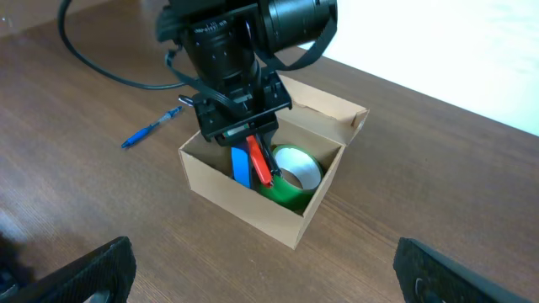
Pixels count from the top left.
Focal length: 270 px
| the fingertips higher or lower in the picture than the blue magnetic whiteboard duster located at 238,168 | lower |
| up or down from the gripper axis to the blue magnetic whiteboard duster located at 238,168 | down |
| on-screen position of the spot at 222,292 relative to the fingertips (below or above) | below |
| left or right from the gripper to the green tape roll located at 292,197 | right |
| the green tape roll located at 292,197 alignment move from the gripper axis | right 3 cm, then down 15 cm |
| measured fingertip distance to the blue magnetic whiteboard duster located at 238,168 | 28 cm |
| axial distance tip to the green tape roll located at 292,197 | 25 cm |
